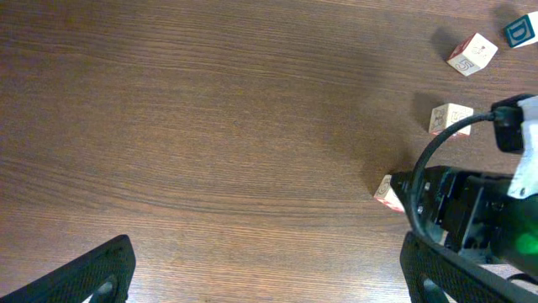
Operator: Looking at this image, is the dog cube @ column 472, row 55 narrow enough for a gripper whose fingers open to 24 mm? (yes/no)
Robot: no
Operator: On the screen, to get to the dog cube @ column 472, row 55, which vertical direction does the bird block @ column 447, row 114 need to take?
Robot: up
